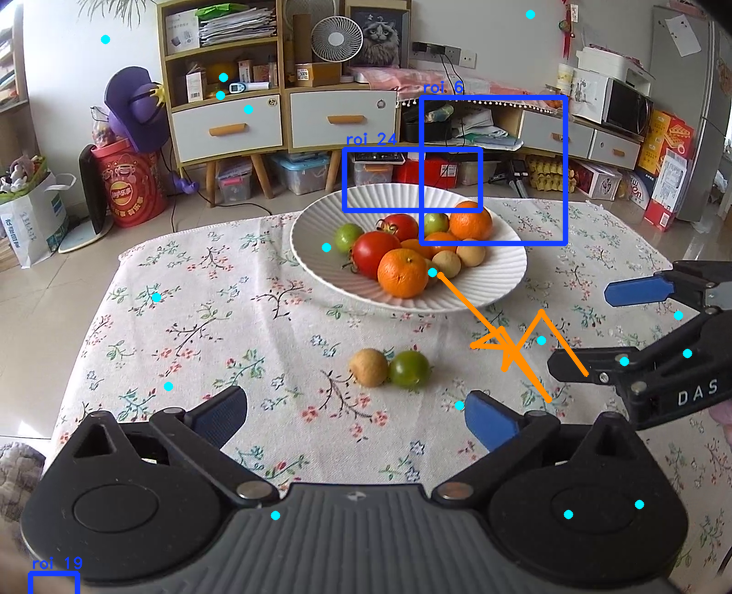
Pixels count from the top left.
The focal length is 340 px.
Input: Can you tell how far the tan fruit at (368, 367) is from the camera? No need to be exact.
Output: 212 millimeters
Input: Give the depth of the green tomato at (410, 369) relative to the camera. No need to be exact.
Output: 211 millimeters
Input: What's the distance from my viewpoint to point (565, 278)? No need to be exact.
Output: 314 millimeters
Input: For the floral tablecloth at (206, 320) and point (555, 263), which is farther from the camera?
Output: point (555, 263)
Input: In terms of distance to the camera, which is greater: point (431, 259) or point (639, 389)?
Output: point (431, 259)
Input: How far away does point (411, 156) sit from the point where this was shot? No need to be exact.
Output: 1153 millimeters
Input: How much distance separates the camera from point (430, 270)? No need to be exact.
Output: 261 millimeters
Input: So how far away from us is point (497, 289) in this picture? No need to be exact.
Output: 242 millimeters
